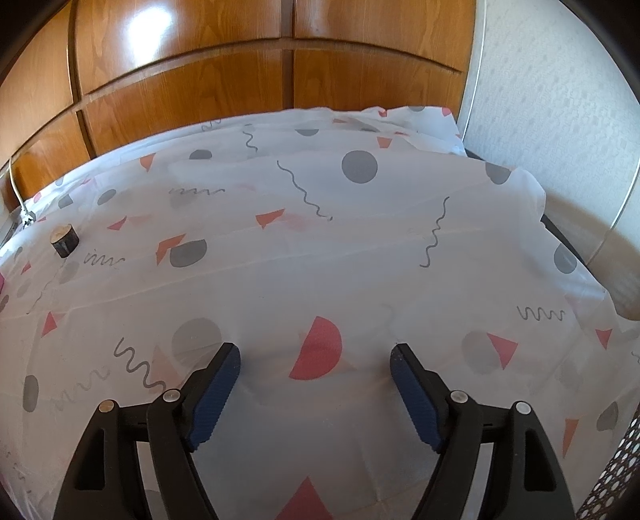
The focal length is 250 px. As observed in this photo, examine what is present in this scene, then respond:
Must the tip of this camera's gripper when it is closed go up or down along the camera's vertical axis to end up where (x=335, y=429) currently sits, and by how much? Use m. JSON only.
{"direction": "down", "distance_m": 0.031}

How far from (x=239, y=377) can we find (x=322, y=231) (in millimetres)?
117

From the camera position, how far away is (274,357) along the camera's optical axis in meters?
0.118

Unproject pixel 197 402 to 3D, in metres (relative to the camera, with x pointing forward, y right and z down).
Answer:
(0.068, -0.039, 0.041)

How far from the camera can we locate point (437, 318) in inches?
5.28

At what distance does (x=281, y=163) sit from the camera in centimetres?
20.7

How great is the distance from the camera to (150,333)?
0.402 feet

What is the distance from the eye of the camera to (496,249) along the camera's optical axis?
0.174 metres

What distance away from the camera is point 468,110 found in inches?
14.83

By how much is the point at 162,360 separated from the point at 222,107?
396mm

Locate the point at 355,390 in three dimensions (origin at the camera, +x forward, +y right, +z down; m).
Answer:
(0.108, 0.020, 0.053)

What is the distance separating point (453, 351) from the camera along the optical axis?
12.0cm

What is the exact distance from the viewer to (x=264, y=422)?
0.315 feet

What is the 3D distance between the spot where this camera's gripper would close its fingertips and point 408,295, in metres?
0.065

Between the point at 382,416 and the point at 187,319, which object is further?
the point at 187,319

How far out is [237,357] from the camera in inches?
4.33

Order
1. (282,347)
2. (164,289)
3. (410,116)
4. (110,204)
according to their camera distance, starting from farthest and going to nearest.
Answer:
1. (410,116)
2. (110,204)
3. (164,289)
4. (282,347)

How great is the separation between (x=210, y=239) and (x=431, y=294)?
16.2 cm

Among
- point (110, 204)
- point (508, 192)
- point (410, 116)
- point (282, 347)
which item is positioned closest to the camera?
point (282, 347)

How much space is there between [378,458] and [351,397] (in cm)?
3.3

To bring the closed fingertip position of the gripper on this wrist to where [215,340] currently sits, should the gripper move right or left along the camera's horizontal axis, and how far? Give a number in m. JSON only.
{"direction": "left", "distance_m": 0.054}

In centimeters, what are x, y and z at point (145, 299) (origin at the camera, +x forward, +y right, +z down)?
(13.7, -11.4, 1.4)

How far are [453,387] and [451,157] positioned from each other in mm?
187

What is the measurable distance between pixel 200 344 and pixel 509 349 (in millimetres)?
188

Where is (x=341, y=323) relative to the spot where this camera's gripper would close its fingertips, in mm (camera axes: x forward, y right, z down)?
(3, 14, -12)

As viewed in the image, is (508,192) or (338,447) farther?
(508,192)

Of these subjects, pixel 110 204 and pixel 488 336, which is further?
pixel 110 204
